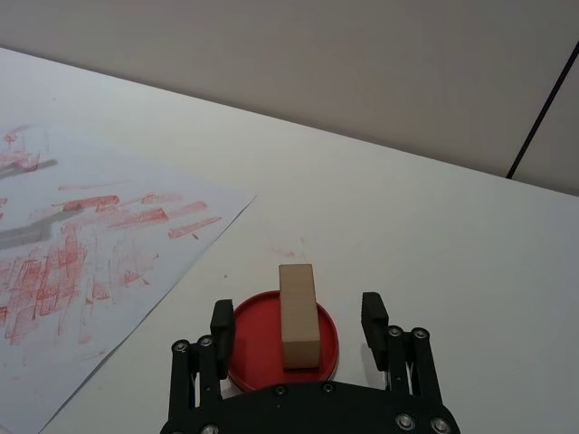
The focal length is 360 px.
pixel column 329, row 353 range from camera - 0.195 m.
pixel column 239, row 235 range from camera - 0.273 m.
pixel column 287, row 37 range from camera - 0.375 m.
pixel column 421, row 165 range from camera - 0.356 m.
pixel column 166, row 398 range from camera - 0.180 m.
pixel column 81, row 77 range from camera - 0.487 m.
